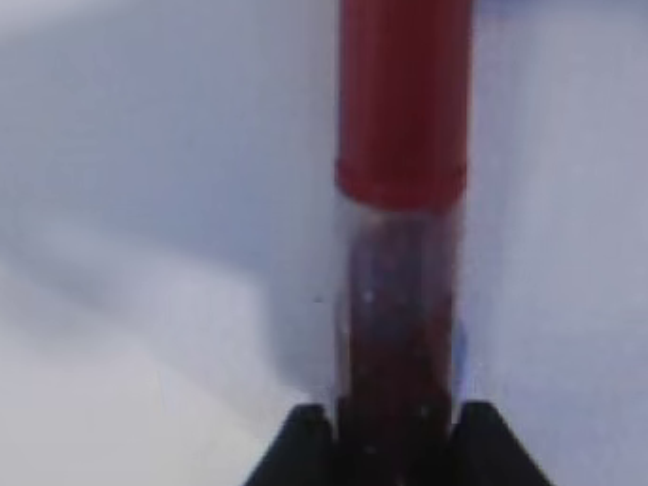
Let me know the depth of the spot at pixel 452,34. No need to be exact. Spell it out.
Ninety-two millimetres

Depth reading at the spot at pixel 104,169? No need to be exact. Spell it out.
One hundred fifteen millimetres

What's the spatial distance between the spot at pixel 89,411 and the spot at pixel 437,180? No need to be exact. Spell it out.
Sixty-seven millimetres

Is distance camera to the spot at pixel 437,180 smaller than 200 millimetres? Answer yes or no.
Yes

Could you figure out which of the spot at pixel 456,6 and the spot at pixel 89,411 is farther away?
The spot at pixel 89,411

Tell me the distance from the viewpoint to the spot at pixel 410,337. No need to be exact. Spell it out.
One hundred two millimetres

